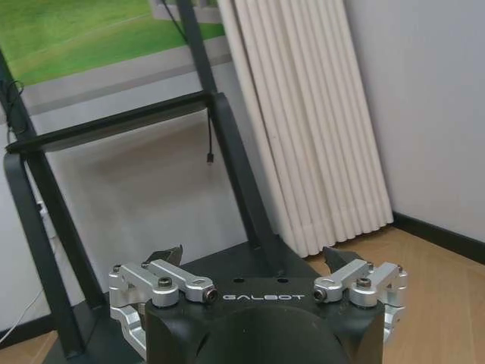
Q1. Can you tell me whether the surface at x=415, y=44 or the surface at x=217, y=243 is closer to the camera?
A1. the surface at x=415, y=44

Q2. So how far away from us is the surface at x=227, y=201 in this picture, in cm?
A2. roughly 105.2cm

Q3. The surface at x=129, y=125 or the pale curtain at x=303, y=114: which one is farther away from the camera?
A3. the pale curtain at x=303, y=114

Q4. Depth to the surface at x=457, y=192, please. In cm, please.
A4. roughly 75.1cm

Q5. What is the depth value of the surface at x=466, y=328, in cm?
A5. roughly 56.9cm

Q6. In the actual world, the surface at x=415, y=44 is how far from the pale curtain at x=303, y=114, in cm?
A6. roughly 32.8cm

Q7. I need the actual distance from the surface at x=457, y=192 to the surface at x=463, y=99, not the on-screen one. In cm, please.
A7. roughly 23.8cm

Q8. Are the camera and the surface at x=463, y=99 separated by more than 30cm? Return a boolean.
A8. true

